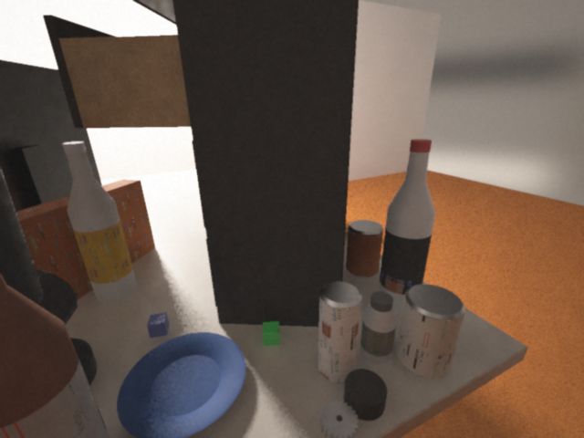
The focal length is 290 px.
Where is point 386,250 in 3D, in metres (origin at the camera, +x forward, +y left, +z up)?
(0.507, -0.166, -0.055)

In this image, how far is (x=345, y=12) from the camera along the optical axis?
323 millimetres

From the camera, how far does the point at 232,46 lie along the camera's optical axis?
0.343 meters

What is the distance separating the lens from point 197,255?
29.04 inches

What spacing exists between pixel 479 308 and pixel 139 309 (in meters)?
2.009

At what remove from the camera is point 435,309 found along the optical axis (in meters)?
0.368

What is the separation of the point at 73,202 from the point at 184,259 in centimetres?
27.6

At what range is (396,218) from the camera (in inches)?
18.52

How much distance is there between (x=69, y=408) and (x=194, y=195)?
3.396 ft

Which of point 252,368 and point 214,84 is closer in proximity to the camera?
point 214,84

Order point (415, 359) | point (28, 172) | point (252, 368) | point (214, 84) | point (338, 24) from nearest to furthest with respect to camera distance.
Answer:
point (338, 24) → point (214, 84) → point (415, 359) → point (252, 368) → point (28, 172)

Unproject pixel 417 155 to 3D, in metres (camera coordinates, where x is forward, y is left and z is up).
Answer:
(0.442, -0.193, 0.097)

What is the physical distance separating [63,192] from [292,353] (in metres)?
0.723

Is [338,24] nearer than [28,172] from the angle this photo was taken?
Yes

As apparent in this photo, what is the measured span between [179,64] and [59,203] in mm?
383

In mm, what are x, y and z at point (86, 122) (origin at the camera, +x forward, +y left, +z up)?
(414, 296, 139)

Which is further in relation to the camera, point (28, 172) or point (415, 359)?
point (28, 172)

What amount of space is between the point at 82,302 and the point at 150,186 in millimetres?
893

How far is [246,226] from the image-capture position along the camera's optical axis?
432mm

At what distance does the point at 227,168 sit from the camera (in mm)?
400

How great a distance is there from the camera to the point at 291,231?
0.430 meters

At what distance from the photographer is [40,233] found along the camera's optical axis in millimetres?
499

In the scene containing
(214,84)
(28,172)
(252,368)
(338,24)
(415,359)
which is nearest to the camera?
(338,24)
